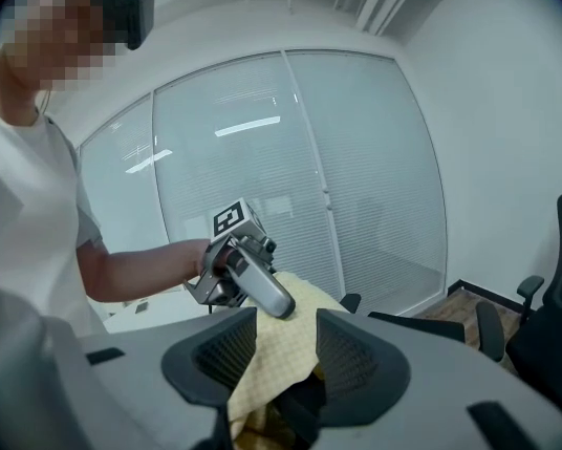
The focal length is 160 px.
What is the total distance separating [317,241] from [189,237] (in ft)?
2.791

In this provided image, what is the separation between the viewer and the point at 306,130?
3.153ft

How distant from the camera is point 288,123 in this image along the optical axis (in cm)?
96.0

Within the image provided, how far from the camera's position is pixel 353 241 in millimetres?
993

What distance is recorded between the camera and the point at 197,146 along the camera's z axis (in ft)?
3.169

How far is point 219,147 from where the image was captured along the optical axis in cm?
96.7

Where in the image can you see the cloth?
(265,358)

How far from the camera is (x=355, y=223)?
3.239 feet

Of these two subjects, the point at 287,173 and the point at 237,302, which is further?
the point at 287,173

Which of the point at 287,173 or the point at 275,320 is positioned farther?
the point at 287,173

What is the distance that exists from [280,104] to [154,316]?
1.482 meters

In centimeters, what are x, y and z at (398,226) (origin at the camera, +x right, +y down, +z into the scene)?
(85.0, -0.3, 98.6)

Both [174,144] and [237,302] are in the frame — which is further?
[174,144]

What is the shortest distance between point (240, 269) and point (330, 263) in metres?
0.927

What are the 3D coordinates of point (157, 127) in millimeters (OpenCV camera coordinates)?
(-946, -761, 955)

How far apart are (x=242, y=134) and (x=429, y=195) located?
1462 mm

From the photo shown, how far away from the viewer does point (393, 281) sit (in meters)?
1.007

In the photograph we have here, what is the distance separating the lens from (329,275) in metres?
1.004
